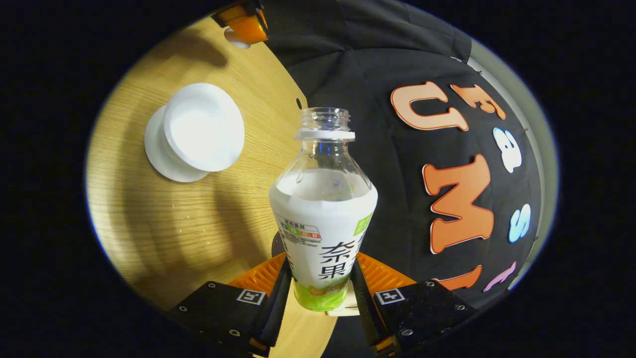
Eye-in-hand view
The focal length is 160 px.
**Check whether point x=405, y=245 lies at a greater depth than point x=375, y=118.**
no

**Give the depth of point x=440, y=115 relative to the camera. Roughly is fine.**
Maybe 0.42 meters.

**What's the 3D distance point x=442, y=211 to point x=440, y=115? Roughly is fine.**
Approximately 0.39 meters.

